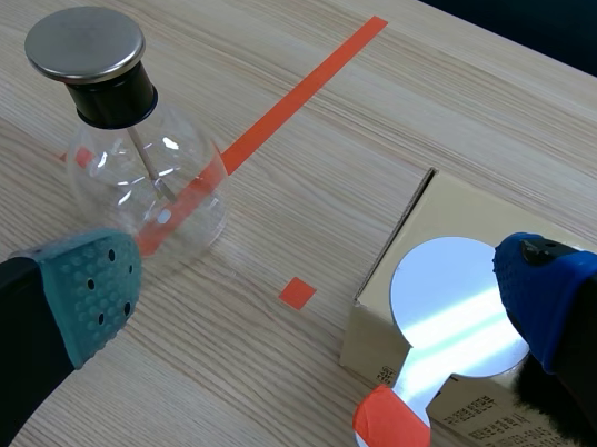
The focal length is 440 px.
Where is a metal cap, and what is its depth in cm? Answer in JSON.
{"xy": [89, 43], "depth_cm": 19.6}
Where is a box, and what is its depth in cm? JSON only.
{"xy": [477, 407], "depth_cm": 21.3}
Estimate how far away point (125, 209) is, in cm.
24.9
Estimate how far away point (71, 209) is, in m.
0.321
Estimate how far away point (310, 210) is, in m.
0.342
